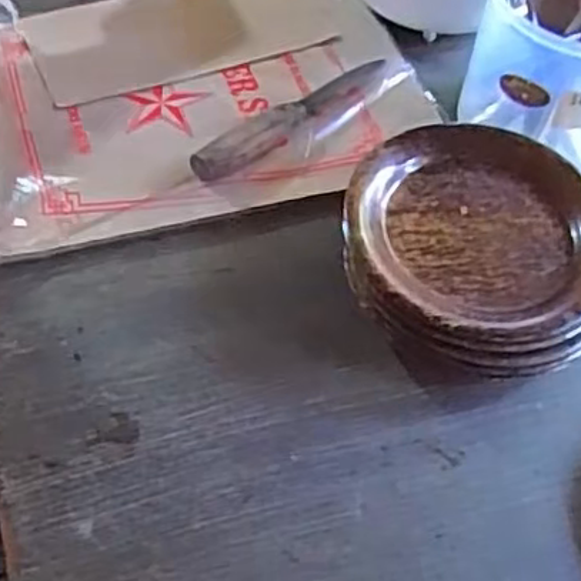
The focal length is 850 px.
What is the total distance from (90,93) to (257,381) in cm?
31.0

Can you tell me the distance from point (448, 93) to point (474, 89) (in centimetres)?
3.1

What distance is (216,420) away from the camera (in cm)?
56.3

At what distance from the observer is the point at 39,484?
0.527m

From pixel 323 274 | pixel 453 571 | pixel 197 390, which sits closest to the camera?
pixel 453 571

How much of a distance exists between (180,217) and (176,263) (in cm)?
4.0

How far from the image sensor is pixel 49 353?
1.912 feet

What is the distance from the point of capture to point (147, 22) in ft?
2.545

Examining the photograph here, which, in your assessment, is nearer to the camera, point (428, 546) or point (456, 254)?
point (428, 546)

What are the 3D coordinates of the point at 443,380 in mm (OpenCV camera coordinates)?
(105, 62, 587)

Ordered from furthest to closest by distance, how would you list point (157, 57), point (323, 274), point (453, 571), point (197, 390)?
point (157, 57), point (323, 274), point (197, 390), point (453, 571)

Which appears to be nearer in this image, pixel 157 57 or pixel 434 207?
pixel 434 207

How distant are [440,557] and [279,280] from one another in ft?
0.736

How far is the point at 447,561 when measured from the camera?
51.8 cm

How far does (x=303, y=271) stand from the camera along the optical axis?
63.3 centimetres

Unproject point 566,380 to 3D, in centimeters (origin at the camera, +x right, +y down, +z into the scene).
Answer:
(19.2, 6.3, 59.8)

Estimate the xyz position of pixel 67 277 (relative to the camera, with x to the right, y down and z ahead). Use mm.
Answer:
(-164, -9, 623)

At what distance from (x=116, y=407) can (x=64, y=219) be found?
0.523 ft

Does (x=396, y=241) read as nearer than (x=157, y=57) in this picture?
Yes

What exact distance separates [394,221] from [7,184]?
0.295 m

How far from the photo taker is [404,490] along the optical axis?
54.3 cm

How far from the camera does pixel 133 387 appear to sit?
570 millimetres

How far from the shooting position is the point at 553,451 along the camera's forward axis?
56.7 centimetres
